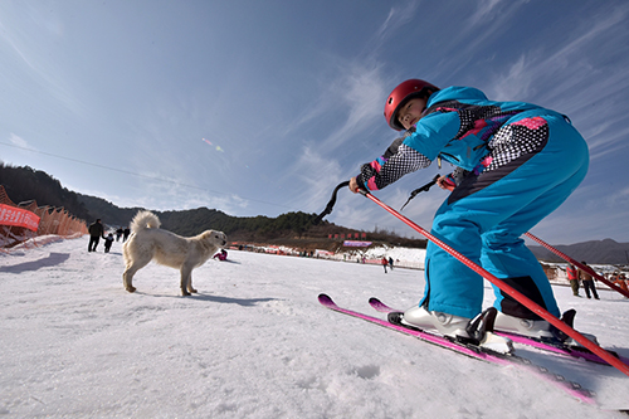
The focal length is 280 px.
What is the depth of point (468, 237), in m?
0.928
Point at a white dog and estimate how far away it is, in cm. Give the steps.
Pixel: (166, 249)
Endpoints: (122, 248), (223, 245)
Apparent size = sqrt((223 - 122)^2 + (248 - 245)^2) = 101 px
True size ≈ 70.6 cm
Depth = focal length * true size / apparent size = 280 * 70.6 / 101 = 195.7 cm
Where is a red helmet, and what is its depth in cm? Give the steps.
Pixel: (404, 97)
Endpoints: (386, 122), (423, 81)
Apparent size = sqrt((423 - 386)^2 + (122 - 81)^2) = 55 px
True size ≈ 25.4 cm
Depth = focal length * true size / apparent size = 280 * 25.4 / 55 = 129.3 cm
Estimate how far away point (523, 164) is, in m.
0.908
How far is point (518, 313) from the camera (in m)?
1.042
